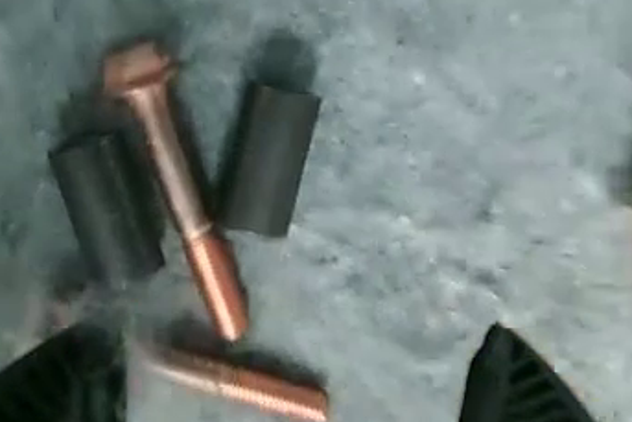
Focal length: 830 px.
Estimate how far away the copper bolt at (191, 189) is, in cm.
19.9
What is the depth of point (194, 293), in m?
0.205
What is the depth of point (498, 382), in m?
0.107
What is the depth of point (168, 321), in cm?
20.6
